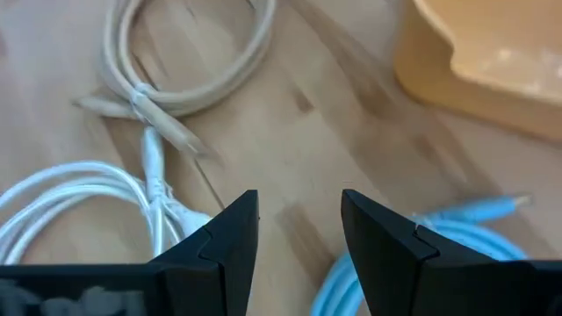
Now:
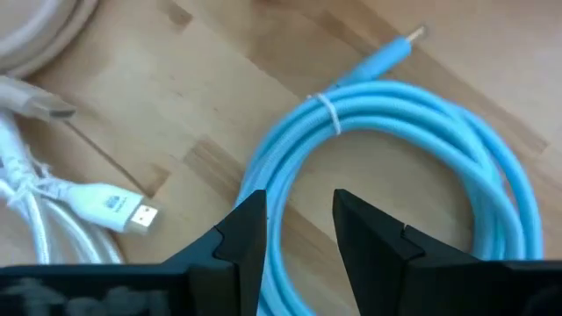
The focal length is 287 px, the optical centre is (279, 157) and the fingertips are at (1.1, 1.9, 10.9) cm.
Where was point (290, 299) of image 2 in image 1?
out of view
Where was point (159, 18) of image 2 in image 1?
[287, 101]
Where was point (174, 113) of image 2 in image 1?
[278, 177]
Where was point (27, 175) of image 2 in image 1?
[162, 193]
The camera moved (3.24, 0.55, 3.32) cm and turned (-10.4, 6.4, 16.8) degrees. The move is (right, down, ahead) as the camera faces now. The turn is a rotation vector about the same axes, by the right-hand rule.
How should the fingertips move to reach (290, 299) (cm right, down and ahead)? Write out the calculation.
Same point in image 1: out of view, so can't triangulate
Depth by eye: about 12.5 cm
Right of the camera = (x - centre x) * depth / focal length = (290 - 279) * 12.5 / 287 = 0.5 cm
Down from the camera = (y - centre y) * depth / focal length = (299 - 157) * 12.5 / 287 = 6.2 cm
From the fingertips = (right, down, depth) - fingertips = (0.5, 6.2, 12.5) - (1.1, 1.9, 10.9) = (-0.6, 4.3, 1.6) cm
Is that point where the fingertips would close? no
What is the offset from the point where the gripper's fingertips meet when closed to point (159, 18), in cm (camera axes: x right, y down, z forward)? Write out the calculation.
Same point in image 1: (287, 101)
Lens distortion: small
Without the rotation = (287, 101) rotated by (10.4, -6.4, -16.8) degrees = (229, 49)
Shift in x = 229 - 159 = 70 px
Pixels from centre = 229 - 279 = -50 px
Depth = (focal length * move right - pixels from centre * move ahead) / shift = (287 * 3.24 - (-50) * 3.32) / 70 = (929.88 - (-166)) / 70 = 1095.88 / 70 = 15.7 cm
Right of the camera: about -6.7 cm
Down from the camera: about -7.7 cm
From the fingertips = (right, down, depth) - fingertips = (-6.7, -7.7, 15.7) - (1.1, 1.9, 10.9) = (-7.8, -9.6, 4.8) cm
Is that point where the fingertips would close? no
